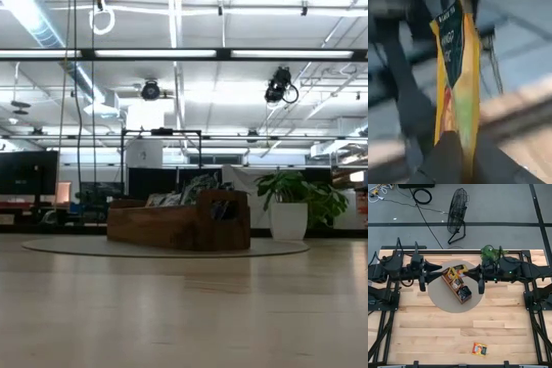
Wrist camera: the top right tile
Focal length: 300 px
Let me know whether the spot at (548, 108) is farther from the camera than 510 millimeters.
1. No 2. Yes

2.

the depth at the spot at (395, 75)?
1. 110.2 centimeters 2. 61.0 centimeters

2.

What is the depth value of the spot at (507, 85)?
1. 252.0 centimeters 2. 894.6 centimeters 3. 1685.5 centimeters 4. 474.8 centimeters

1.

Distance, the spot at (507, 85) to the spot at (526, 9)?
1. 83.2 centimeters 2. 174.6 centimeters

2.

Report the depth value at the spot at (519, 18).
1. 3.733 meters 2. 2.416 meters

1.

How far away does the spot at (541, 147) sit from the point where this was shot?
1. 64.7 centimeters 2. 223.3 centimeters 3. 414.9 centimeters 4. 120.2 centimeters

1.

